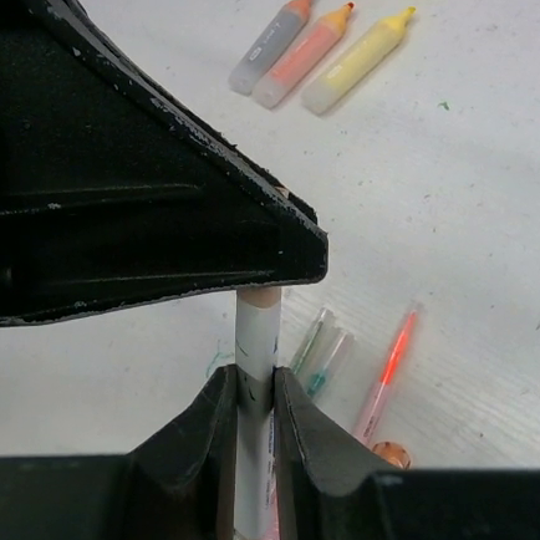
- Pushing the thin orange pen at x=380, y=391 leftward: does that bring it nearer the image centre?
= yes
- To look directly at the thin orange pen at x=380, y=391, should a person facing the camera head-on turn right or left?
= left
